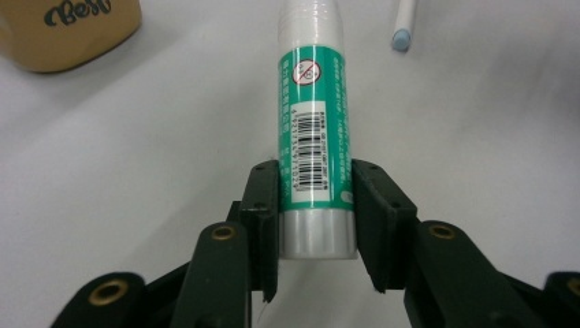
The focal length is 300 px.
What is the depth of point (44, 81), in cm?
16.5
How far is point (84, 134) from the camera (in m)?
0.15
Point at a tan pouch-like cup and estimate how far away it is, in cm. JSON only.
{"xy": [56, 32], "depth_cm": 14.8}
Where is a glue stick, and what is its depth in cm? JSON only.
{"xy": [316, 215], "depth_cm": 7.4}
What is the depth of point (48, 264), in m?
0.12
